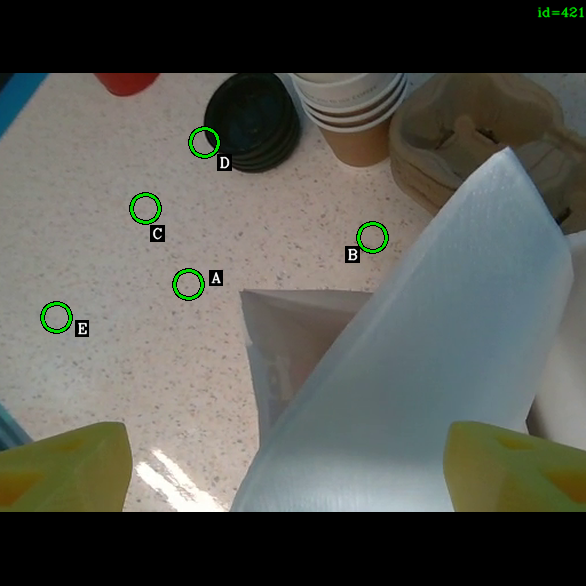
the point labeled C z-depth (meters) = 0.492
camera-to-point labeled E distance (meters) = 0.488
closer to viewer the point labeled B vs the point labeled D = point labeled B
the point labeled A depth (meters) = 0.455
